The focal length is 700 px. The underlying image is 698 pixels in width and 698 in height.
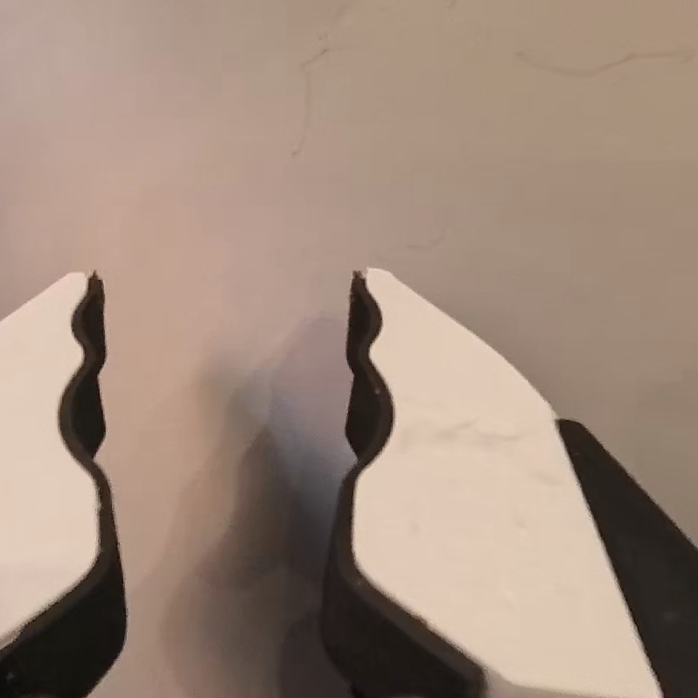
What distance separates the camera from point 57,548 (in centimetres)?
6.9

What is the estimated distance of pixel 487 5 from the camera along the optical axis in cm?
16.8

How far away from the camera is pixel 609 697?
2.61 inches

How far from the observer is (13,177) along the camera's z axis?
0.619 feet

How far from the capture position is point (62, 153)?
0.187m

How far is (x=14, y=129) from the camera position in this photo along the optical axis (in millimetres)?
194
